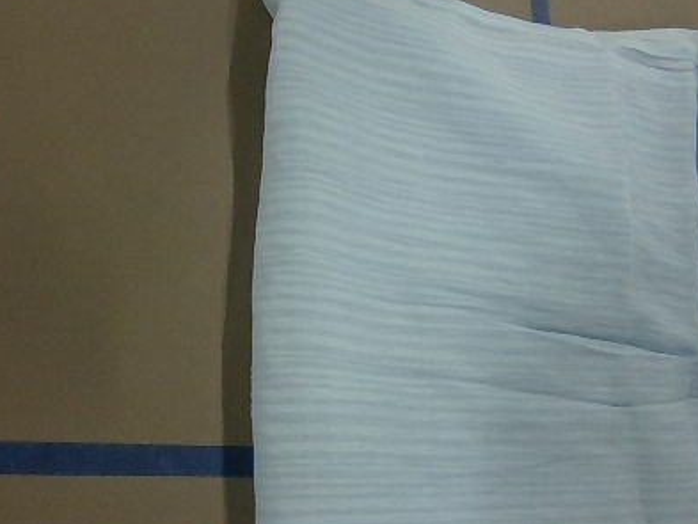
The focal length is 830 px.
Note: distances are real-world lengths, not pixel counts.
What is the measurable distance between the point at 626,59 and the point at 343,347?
20.8cm

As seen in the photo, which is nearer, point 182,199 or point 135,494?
point 135,494

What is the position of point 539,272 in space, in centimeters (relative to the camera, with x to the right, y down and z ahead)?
(7.8, 0.4, 34.2)

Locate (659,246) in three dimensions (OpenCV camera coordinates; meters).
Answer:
(0.139, -0.007, 0.374)

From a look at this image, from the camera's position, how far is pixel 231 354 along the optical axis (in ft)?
0.928

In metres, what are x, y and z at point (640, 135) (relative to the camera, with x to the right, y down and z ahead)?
(0.135, -0.058, 0.385)

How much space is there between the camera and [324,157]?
312 millimetres

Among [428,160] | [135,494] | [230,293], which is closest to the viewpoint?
[135,494]

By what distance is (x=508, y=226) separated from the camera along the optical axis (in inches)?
13.47

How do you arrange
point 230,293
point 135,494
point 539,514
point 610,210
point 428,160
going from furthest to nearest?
point 610,210, point 428,160, point 539,514, point 230,293, point 135,494

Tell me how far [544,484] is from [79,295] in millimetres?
182

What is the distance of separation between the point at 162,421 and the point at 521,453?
0.441 feet

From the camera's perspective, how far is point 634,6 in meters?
0.408

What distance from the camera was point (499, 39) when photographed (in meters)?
0.367

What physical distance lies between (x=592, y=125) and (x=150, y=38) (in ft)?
0.652

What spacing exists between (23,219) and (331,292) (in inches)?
4.24

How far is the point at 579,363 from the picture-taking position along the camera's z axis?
338mm

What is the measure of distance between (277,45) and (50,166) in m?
0.095

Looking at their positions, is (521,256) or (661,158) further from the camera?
(661,158)

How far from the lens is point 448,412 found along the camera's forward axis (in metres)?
0.306

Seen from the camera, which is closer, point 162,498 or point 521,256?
point 162,498

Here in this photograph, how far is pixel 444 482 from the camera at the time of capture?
0.969 ft

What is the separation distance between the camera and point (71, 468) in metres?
0.253
